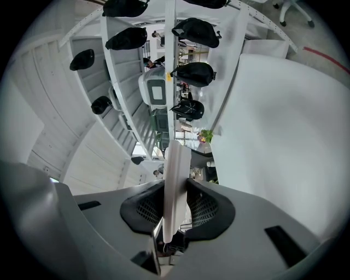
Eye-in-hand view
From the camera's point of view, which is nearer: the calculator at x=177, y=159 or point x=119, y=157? the calculator at x=177, y=159
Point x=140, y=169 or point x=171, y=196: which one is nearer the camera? point x=171, y=196
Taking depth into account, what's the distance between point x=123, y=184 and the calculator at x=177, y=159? 3.28 metres
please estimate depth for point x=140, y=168 3.85 metres
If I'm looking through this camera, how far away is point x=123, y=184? 2.31 metres
